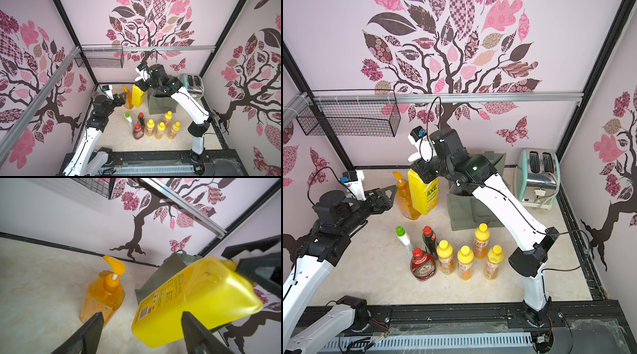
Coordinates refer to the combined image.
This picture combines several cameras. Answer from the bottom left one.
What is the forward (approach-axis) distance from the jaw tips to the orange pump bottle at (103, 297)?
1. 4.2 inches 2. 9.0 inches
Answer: 1.
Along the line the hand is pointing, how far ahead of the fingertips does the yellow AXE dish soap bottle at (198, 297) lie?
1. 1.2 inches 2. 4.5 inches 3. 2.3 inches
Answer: 1.
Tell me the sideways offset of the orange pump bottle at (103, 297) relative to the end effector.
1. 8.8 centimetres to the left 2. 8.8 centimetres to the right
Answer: 1.
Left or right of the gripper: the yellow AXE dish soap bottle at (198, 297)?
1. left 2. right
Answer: 2.
